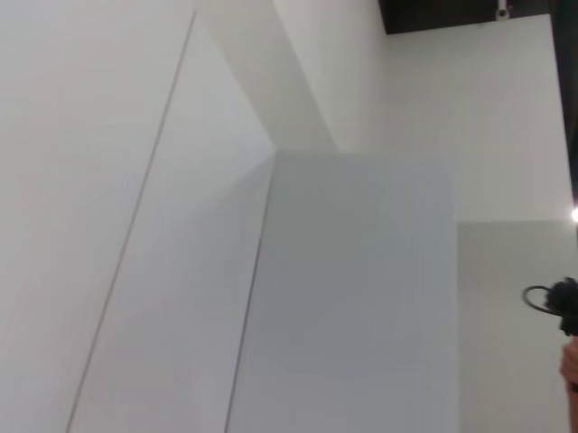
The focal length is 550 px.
the point at (209, 277)/the point at (330, 103) farther from lens = point at (330, 103)
estimated 3D distance, the point at (393, 396) to the grey partition at (361, 299) (centimeters) = 18.5
depth reading for the point at (487, 354) (centimeters) = 183.8
